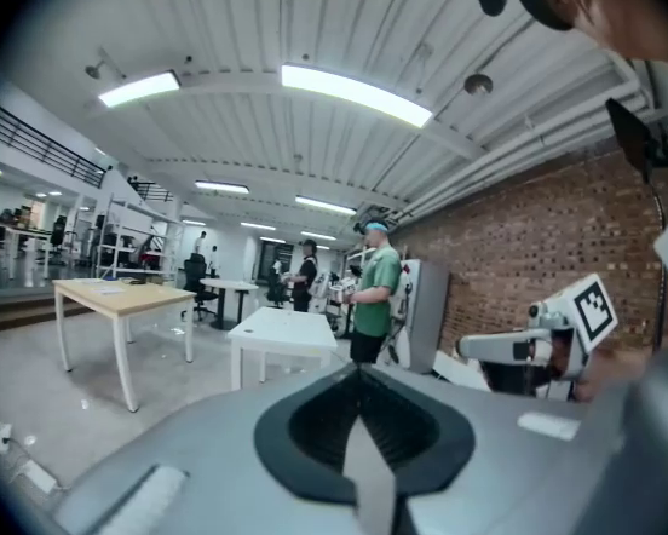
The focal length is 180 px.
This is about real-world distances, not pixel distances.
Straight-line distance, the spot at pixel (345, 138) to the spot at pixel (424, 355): 9.9 feet.
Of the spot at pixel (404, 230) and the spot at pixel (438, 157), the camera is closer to the spot at pixel (438, 157).
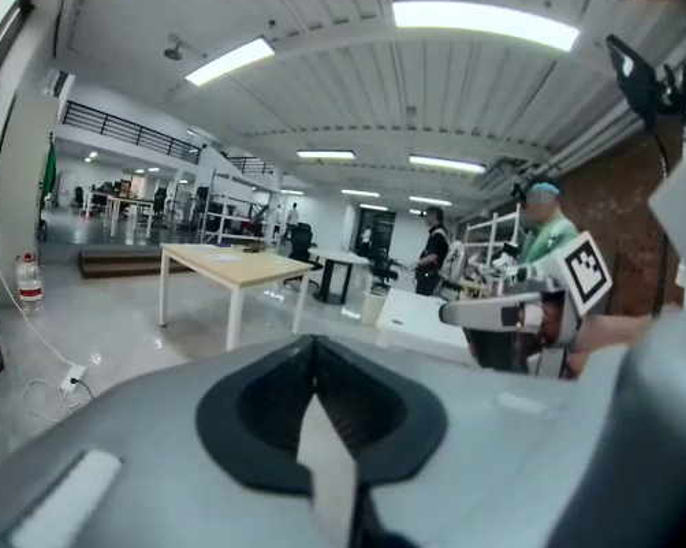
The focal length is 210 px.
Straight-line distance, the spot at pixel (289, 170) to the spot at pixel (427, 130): 11.3 feet.
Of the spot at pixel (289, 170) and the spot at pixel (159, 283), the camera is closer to the spot at pixel (159, 283).
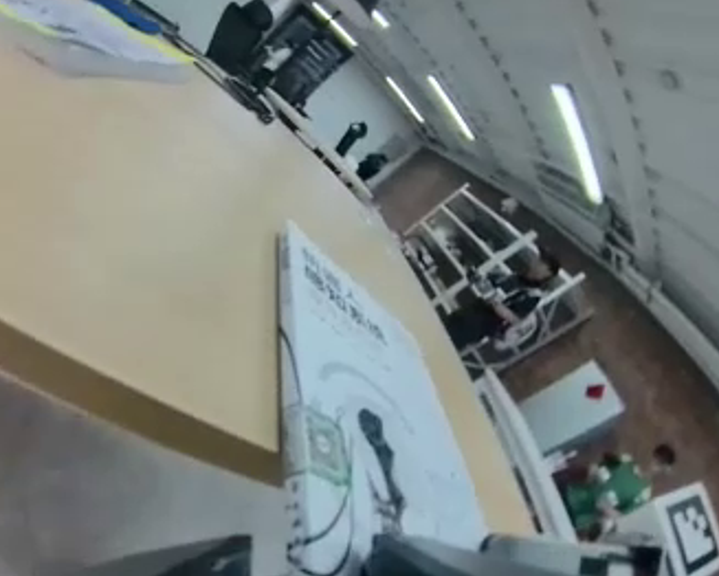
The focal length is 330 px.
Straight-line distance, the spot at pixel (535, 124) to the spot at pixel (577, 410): 11.5 feet.
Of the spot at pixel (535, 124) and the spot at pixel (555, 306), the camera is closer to the spot at pixel (555, 306).
